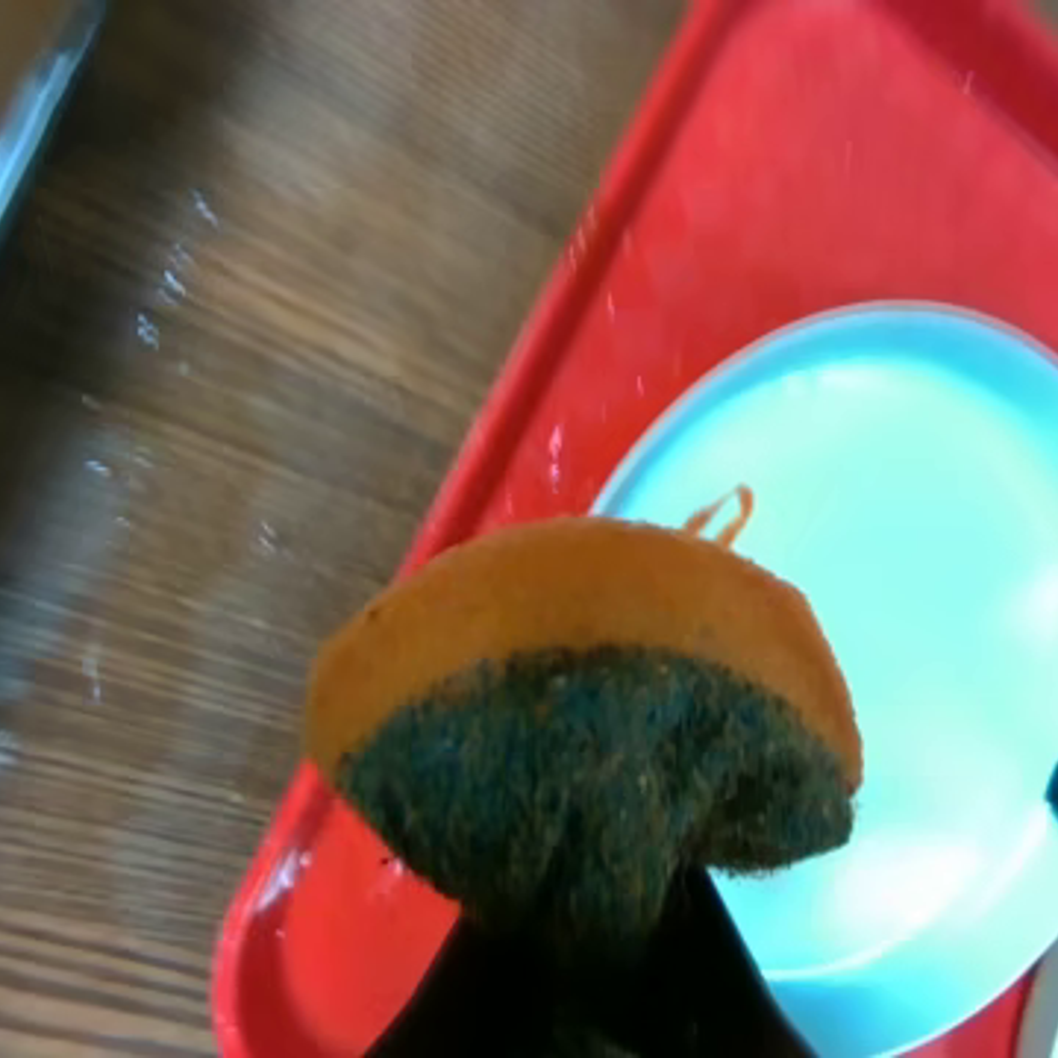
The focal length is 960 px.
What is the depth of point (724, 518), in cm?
22.8
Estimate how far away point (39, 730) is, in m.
0.180
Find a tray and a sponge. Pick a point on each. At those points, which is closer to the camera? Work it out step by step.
Tray: pixel (883, 151), depth ≈ 23.3 cm
Sponge: pixel (583, 736), depth ≈ 7.4 cm
Compare the depths: 7.4 < 23.3
Closer to the camera: sponge
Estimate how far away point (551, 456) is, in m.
0.211
